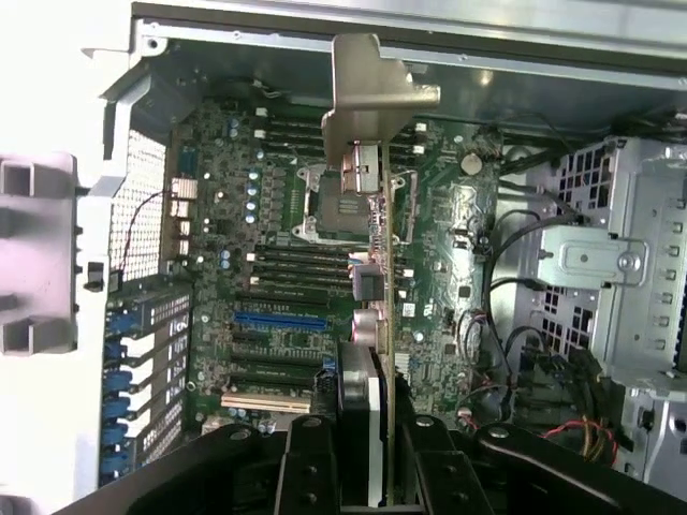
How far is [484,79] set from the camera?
0.914 ft

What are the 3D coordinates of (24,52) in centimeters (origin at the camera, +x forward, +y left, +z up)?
(41.4, 31.5, 20.8)

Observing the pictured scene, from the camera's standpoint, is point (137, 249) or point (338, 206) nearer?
point (137, 249)

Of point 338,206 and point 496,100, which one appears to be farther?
point 338,206

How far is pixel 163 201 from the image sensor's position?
369 millimetres

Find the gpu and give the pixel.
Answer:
[370,268]

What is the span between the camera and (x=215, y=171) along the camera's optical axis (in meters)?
0.40

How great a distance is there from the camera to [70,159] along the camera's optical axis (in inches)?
16.38

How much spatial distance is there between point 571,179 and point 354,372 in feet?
1.16

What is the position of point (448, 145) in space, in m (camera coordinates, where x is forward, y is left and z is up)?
(0.402, -0.101, 0.112)

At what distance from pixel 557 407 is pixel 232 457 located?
1.098 ft

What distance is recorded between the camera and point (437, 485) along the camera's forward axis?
78 millimetres

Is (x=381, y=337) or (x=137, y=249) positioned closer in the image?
(x=381, y=337)

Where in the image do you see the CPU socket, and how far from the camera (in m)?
[332,199], 0.403 m

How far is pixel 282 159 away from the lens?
1.317 feet

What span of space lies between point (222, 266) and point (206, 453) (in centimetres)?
32.5

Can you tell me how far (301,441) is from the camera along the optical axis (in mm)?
96

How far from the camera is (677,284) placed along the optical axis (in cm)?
33.2

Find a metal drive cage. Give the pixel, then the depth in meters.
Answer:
[629,268], 0.331 meters

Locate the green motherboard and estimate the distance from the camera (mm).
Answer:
(268,215), 405 mm
